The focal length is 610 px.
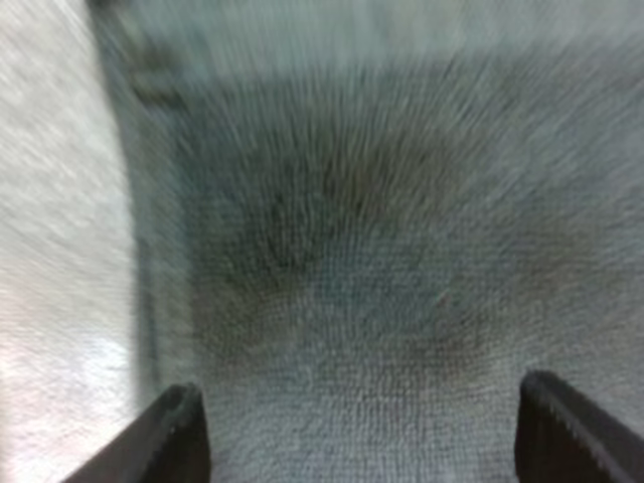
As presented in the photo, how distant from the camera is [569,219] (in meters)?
0.14

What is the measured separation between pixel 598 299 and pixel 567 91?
4.9 cm

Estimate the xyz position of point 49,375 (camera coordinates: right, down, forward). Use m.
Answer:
(-0.073, 0.032, 0.158)

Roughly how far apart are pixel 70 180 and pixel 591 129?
0.380 feet

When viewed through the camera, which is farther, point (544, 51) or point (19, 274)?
point (19, 274)

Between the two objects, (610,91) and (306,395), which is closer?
(610,91)

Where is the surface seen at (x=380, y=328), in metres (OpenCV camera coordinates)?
(0.011, 0.018, 0.147)

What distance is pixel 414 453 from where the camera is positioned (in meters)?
0.16

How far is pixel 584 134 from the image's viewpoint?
0.431 feet

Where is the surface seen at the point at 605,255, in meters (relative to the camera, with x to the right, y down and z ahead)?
(0.062, 0.001, 0.141)

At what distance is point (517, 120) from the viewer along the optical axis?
131mm

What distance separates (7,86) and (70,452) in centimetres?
9.6

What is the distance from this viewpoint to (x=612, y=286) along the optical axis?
5.63 inches

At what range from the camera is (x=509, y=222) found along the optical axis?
0.453ft

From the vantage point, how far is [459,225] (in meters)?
0.14

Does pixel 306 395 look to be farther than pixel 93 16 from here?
Yes

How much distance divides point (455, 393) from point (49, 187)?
0.355 feet

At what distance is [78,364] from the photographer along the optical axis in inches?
6.20

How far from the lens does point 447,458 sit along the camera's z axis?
0.519 ft

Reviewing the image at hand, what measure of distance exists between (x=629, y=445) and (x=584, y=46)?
0.277 ft
